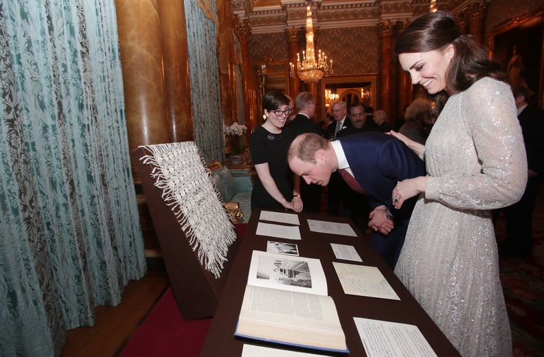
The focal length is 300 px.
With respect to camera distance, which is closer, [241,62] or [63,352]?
[63,352]

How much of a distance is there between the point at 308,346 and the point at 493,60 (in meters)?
1.13

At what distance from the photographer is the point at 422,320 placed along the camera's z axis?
80 cm

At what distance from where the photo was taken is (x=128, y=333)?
1875 millimetres

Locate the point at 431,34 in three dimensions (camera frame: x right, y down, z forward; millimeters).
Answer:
(554, -502, 1029)

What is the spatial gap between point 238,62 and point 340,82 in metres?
3.66

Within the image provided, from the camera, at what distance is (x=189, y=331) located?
112 cm

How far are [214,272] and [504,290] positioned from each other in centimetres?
272

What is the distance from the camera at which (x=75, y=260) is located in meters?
1.90

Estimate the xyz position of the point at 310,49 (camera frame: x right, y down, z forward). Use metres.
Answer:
(0.84, -2.78, 6.37)

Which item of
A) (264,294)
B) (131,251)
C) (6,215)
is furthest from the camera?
(131,251)

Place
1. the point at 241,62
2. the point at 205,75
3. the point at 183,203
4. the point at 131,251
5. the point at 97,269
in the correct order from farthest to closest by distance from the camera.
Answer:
the point at 241,62 > the point at 205,75 > the point at 131,251 > the point at 97,269 > the point at 183,203

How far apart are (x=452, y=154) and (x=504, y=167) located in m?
0.19

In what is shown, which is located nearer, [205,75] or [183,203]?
[183,203]

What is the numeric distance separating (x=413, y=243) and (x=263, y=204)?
4.02 ft

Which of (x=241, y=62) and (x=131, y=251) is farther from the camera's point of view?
(x=241, y=62)

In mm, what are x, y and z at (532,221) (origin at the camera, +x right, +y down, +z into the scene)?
(3950, 650, 4473)

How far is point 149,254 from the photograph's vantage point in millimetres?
2756

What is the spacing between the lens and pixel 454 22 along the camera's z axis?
1057mm

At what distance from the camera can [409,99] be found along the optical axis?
9.15 metres

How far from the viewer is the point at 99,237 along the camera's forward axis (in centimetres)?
212

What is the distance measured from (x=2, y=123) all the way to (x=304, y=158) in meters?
1.46

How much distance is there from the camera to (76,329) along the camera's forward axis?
1.92 metres
